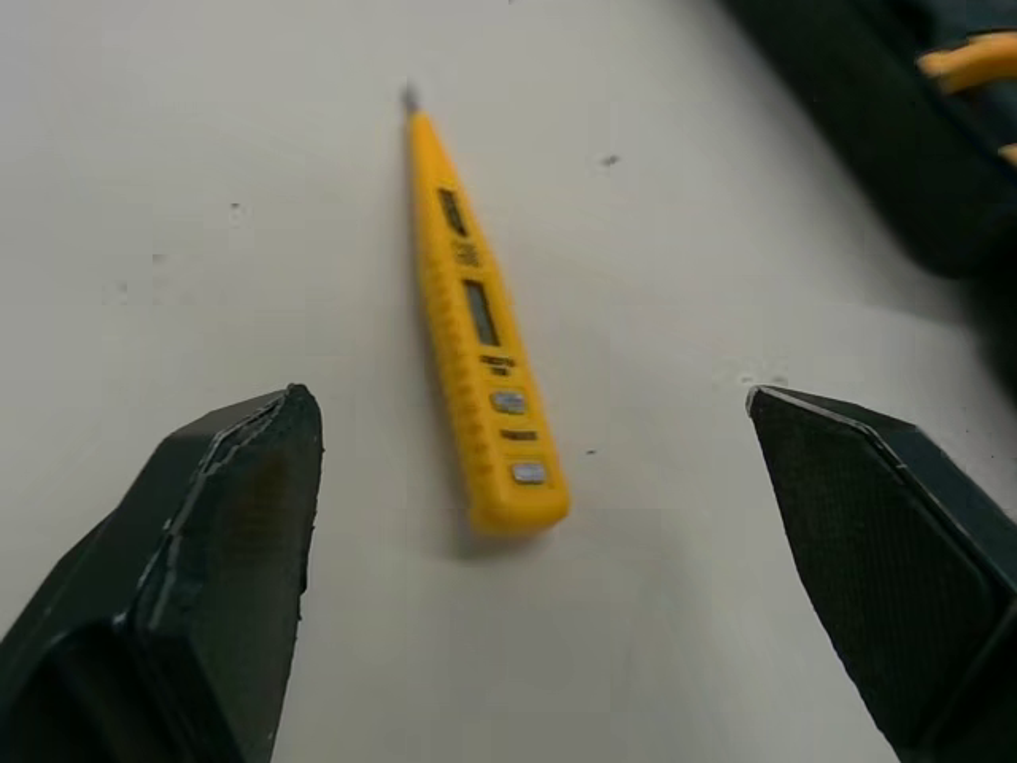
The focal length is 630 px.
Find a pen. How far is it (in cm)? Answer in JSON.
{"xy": [479, 326], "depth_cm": 11.9}
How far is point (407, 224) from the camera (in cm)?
13.5
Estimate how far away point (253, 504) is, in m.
0.07
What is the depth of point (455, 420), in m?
0.11
